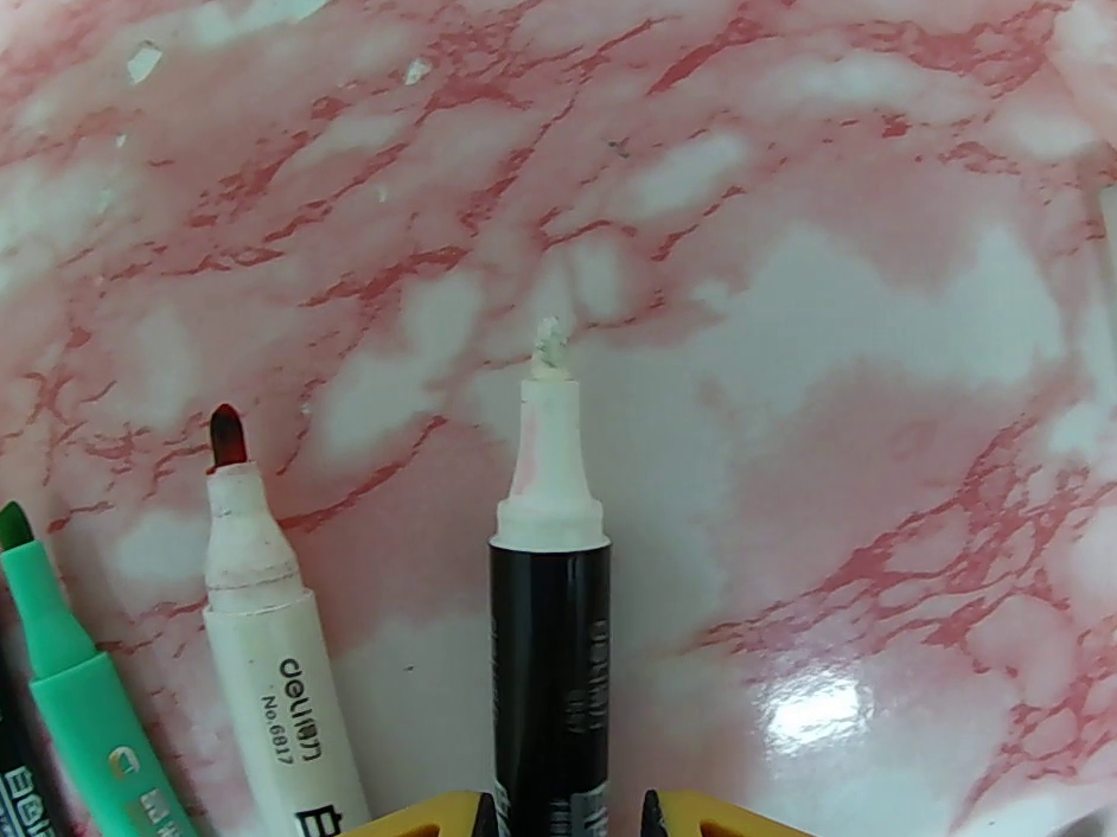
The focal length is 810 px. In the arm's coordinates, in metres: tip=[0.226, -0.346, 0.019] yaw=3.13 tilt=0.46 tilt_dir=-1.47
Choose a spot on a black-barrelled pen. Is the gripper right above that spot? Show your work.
Black-barrelled pen: pixel (550, 670)
Going straight down, the gripper lands at: (525, 794)
Error right in the image: about 0.004 m
Error up in the image: about 0.018 m
Image right, in the arm's axes = (cos(yaw), sin(yaw)) = (cos(3.13), sin(3.13)) = (-1.000, 0.012)
Image up, in the arm's axes = (-sin(yaw), cos(yaw)) = (-0.012, -1.000)
Move = error right * image right + error up * image up = 0.004 * (-1.000, 0.012) + 0.018 * (-0.012, -1.000) = (-0.004, -0.018) m
New position = tip + move = (0.226, -0.346) + (-0.004, -0.018) = (0.222, -0.364) m
Length of the move = sqrt((-0.004)^2 + (-0.018)^2) = 0.018 m
Lined up (within 0.02 m)? 0.018 < 0.02, so yes
